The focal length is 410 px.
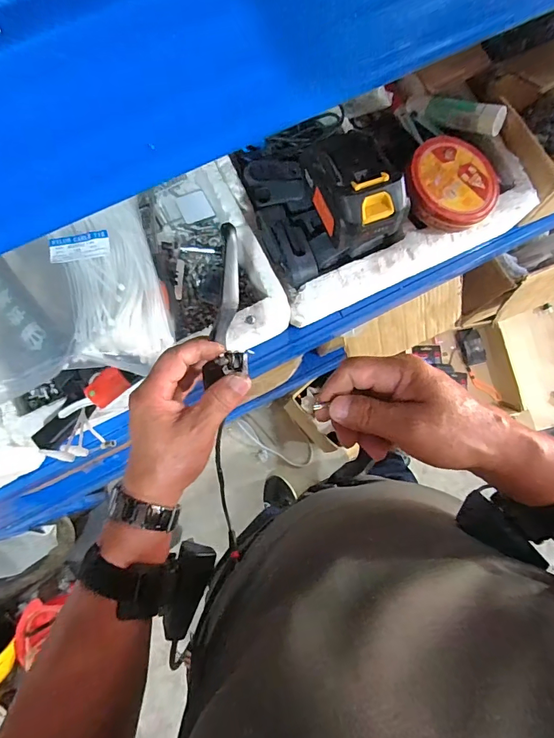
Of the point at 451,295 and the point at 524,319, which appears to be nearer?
the point at 451,295

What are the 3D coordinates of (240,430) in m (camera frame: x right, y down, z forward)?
(-0.114, 0.195, 1.289)

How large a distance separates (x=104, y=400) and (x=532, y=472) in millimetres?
351

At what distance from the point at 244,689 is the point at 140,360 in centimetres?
27.5

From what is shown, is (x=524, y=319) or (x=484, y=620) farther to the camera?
(x=524, y=319)

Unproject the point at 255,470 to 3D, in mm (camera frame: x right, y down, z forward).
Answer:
(-69, 321, 1295)

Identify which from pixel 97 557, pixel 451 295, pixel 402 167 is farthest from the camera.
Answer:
pixel 451 295

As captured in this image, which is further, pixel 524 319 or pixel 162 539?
pixel 524 319

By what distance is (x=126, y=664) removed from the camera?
29.3 centimetres

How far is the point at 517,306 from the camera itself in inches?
29.03

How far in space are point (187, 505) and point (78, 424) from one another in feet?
3.14

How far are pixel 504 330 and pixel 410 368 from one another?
1283 mm

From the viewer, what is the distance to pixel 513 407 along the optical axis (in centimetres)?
126.9

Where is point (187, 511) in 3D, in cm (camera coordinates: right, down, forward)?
(-27.7, 44.4, 127.4)

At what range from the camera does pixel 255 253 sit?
17.62 inches

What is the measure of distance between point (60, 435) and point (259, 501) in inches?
38.60

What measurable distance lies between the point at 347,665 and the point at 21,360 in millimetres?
392

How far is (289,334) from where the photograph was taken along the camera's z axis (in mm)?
504

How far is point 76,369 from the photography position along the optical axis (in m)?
0.38

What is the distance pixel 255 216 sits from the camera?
0.46 metres

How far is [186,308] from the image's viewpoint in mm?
477

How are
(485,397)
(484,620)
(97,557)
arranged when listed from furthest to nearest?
(485,397)
(97,557)
(484,620)

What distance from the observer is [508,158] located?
18.19 inches
